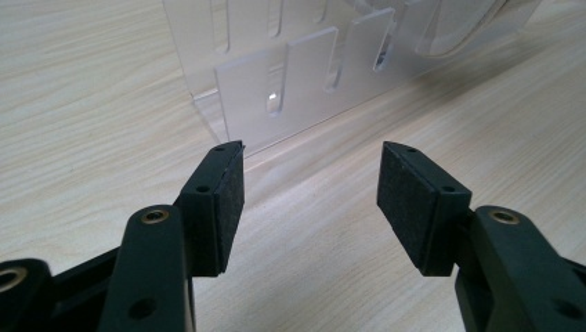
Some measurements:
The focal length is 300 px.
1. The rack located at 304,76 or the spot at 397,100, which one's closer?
rack located at 304,76
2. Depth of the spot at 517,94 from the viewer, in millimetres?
224
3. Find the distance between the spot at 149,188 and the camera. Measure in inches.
6.5
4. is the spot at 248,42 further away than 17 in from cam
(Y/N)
N
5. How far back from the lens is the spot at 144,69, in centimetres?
22.1
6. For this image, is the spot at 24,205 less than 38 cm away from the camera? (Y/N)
Y
